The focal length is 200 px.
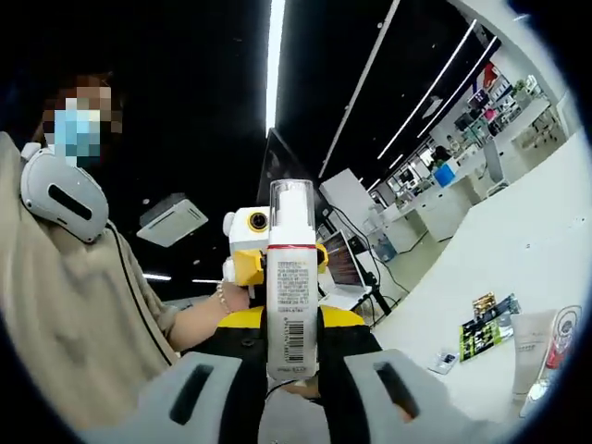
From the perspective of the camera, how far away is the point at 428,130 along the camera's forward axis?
435.1 cm

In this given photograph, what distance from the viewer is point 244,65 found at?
1362 mm

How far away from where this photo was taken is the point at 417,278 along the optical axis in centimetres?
198.7

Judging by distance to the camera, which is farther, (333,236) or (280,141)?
(333,236)

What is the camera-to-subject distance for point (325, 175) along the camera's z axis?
474.9 cm

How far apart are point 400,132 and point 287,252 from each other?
5824 mm

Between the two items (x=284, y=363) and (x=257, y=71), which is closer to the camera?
(x=284, y=363)

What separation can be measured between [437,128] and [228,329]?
629.0 centimetres

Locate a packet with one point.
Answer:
[487,325]

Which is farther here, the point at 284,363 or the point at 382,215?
the point at 382,215

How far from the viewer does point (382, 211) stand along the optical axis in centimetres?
356.9

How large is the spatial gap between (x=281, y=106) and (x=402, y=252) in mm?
3291

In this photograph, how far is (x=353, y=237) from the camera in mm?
4277

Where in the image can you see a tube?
(530, 347)

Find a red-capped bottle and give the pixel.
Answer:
(558,341)

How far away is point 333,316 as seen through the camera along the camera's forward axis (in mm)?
92

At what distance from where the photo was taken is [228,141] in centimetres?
216.0

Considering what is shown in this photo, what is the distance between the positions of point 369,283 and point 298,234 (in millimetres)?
698

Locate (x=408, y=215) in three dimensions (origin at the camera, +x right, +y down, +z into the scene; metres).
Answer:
(2.206, -0.116, 3.310)

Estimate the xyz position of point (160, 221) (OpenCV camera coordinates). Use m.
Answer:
(-1.815, -0.006, 2.203)

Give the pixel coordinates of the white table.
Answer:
(518,269)
